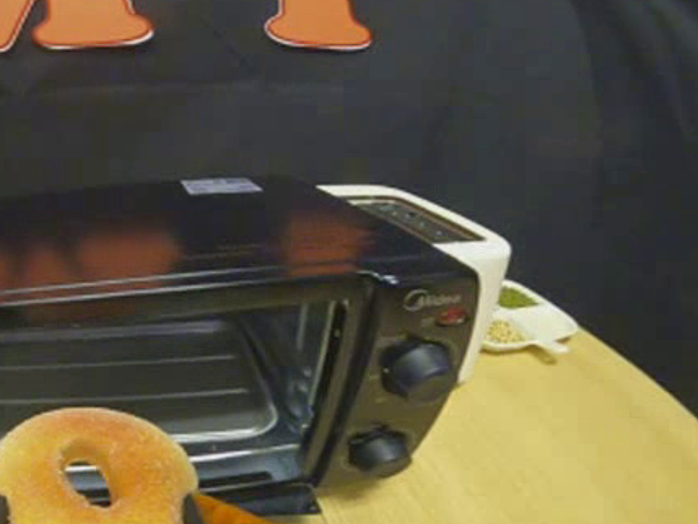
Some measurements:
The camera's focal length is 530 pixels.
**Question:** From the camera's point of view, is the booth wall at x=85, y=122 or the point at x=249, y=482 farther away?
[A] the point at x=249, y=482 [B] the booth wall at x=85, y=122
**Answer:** [B]

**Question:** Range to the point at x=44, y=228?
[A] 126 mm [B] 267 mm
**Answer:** [B]

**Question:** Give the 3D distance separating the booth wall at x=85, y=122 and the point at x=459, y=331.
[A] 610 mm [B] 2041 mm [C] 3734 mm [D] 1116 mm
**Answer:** [A]

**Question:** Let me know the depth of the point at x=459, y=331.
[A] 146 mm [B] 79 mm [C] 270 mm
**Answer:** [C]

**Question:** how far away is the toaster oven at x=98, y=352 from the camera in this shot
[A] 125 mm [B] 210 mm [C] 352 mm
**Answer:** [C]

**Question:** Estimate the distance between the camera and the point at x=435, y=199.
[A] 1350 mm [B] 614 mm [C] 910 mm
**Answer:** [C]

